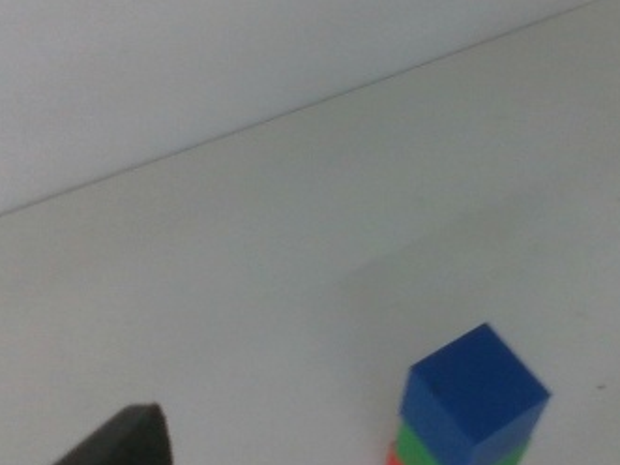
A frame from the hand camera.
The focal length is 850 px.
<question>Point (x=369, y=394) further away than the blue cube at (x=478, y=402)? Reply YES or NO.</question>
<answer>YES</answer>
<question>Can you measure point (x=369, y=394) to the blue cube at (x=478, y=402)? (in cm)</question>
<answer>19.9</answer>
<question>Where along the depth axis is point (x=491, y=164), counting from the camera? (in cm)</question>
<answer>72.4</answer>
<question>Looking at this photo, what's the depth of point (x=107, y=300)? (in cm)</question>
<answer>63.8</answer>
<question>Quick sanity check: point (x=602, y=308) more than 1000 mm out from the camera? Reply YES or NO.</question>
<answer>NO</answer>
